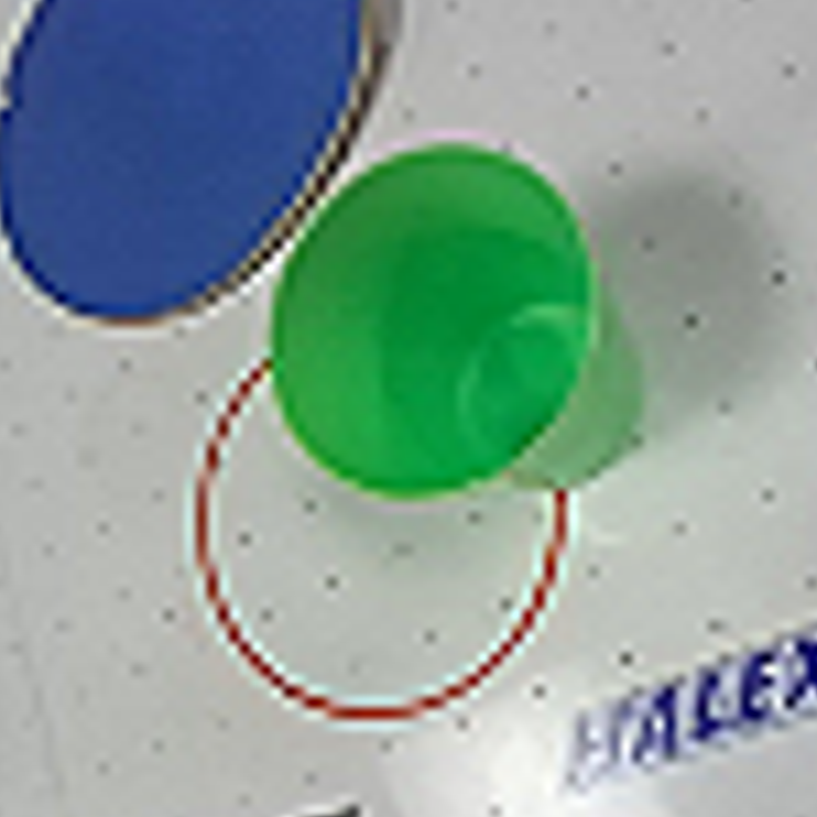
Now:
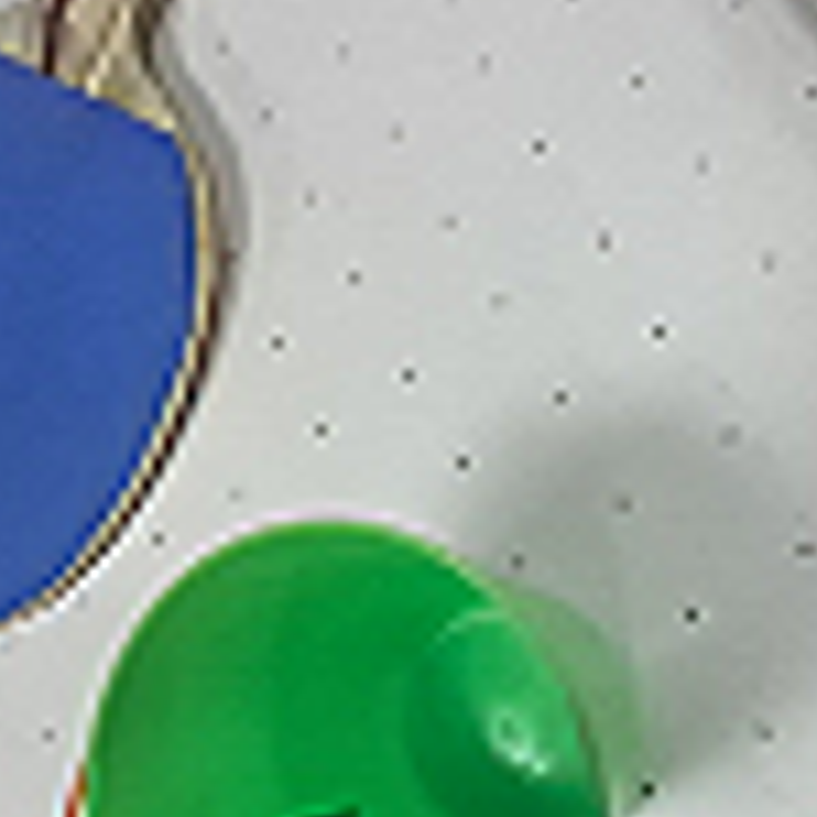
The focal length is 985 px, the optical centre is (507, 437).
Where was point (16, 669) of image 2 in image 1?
[183, 350]
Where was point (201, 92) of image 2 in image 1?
out of view
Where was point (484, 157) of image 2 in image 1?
out of view
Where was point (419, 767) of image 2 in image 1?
[476, 413]
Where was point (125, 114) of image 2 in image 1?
out of view
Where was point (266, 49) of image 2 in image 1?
out of view
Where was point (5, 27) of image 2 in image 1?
out of view
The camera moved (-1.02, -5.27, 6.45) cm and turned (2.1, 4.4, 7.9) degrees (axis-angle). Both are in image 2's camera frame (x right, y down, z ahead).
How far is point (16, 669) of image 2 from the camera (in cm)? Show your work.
Same point in image 1: (183, 350)
Lens distortion: small
Corrected for the turn = (183, 350) rotated by (-2.1, -4.4, -7.9) degrees = (91, 436)
Shift in y = 436 − 669 = -233 px
Pixels from centre = 436 − 437 = -1 px
Depth = (focal length × move down − pixels from centre × move ahead) / shift = (985 × (-5.27) − (-1) × 6.45) / (-233) = (-5190.95 − (-6.45)) / (-233) = -5184.5 / (-233) = 22.3 cm
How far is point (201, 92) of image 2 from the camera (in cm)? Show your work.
Same point in image 1: out of view, so can't triangulate
Depth by eye ≈ 21.7 cm
